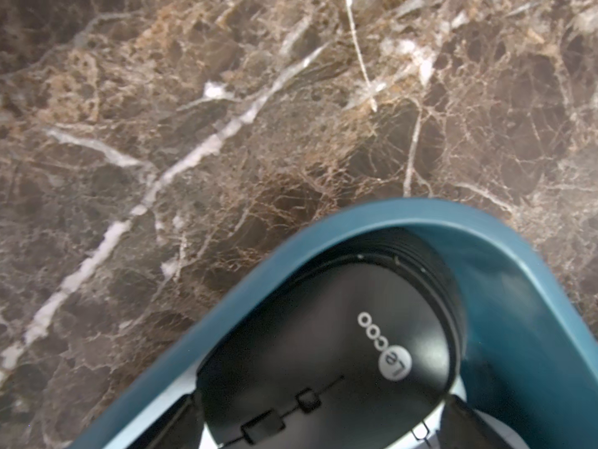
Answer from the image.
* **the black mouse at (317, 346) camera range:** 8.0 centimetres.
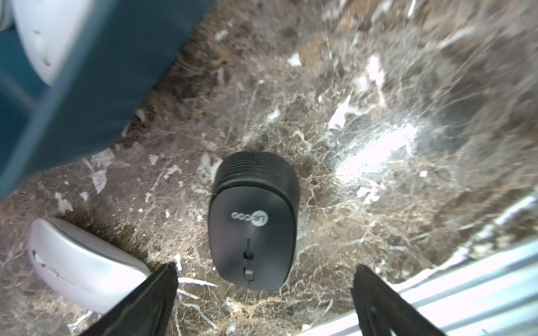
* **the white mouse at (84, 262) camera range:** 14.3 centimetres.
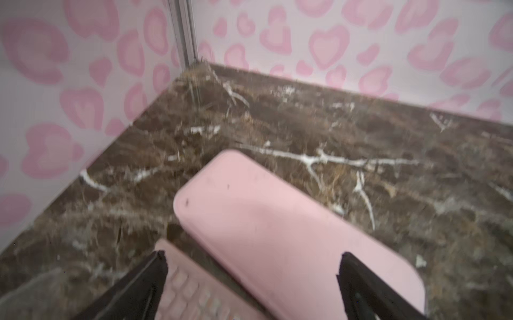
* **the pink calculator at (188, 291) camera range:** 13.2 centimetres.
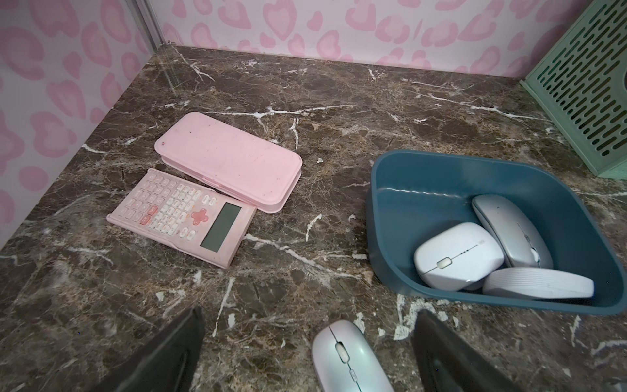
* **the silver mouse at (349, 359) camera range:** 20.0 centimetres.
